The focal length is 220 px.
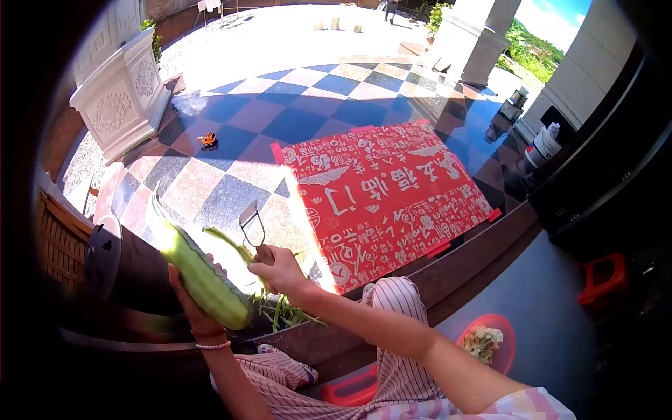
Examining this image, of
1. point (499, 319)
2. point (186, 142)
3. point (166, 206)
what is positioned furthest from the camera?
point (186, 142)

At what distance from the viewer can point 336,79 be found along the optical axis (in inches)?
61.74

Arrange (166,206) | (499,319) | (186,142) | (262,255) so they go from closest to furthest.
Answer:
(262,255) → (499,319) → (166,206) → (186,142)

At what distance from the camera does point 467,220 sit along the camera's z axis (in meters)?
1.070

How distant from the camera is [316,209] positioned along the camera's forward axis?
92.4 centimetres

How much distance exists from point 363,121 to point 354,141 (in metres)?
0.215

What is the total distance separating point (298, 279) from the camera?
289 mm

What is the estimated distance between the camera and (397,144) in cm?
124.2

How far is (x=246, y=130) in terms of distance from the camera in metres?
1.089

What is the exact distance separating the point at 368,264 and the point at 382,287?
48.1cm

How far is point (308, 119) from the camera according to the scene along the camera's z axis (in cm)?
121.3

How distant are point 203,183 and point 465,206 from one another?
4.621ft

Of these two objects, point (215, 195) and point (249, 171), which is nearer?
point (215, 195)

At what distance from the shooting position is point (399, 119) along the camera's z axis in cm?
140.4

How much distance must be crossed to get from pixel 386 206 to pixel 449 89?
203.0 cm

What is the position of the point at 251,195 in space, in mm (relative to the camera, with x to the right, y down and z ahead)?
(-512, -77, 895)

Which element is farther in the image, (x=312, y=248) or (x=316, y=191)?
(x=316, y=191)

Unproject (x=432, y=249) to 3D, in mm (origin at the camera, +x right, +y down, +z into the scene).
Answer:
(315, 167, 938)

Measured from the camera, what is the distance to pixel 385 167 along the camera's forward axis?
1.136m

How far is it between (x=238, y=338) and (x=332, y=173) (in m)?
0.836

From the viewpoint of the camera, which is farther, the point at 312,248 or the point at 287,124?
the point at 287,124

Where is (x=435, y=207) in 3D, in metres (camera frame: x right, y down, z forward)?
(0.371, -0.027, 1.064)

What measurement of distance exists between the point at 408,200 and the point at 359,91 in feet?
3.286
